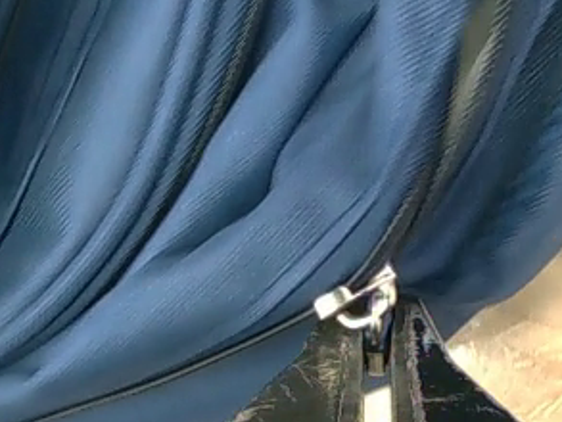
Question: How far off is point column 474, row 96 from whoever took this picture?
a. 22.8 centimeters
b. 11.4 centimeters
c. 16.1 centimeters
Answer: b

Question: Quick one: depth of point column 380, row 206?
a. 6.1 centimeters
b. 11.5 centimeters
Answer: b

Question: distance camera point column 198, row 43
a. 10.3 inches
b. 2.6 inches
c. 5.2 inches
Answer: c

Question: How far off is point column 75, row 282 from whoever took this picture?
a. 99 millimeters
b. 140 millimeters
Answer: b

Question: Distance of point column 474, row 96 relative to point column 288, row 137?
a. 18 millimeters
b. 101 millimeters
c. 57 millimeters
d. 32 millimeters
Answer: d

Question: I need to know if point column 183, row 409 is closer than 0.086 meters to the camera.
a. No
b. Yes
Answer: a

